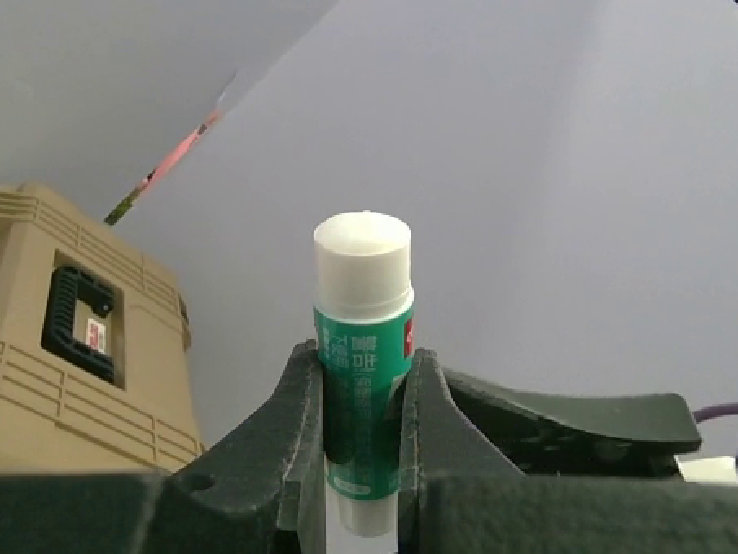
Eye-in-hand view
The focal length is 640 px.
Operator: If I'm looking through this camera, how far away is the spot at (x=290, y=310) (millimetres)?
Robot: 852 mm.
Operator: If I'm looking through this camera, how far away is the spot at (x=176, y=67) (millimetres)?
Robot: 783 mm.
Operator: If I'm looking through this camera, how far away is the spot at (x=730, y=70) (millimetres)?
Robot: 713 mm.
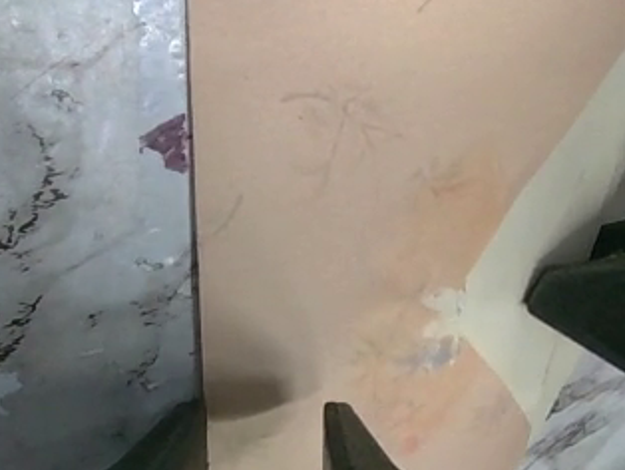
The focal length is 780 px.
Operator: If I'm looking through this camera, how far away is the spot at (x=618, y=16) (millimetres)?
Robot: 173 mm.
Operator: If I'm looking through this camera, how far away is the spot at (x=311, y=291) (millimetres)?
Robot: 152 mm.
Operator: If I'm looking through this camera, how far away is the spot at (x=146, y=259) (millimetres)?
Robot: 126 mm.
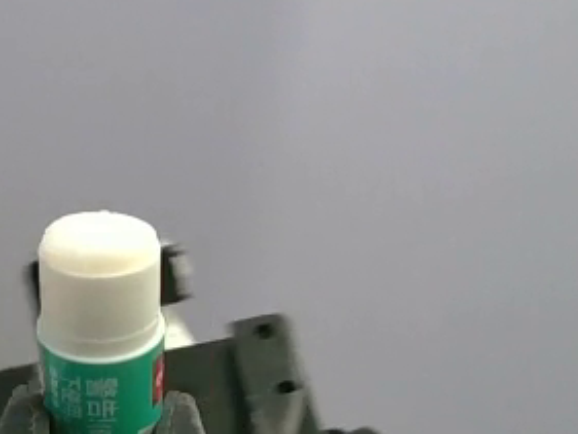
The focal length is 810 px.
Operator: If I'm looking through this camera, how far away is the spot at (x=315, y=214) (millimetres)?
Robot: 779 mm.
Operator: If I'm looking through this camera, how far away is the spot at (x=268, y=97) (millimetres)?
Robot: 781 mm.
Operator: If I'm looking through this camera, how far away is the spot at (x=200, y=33) (millimetres)?
Robot: 784 mm.
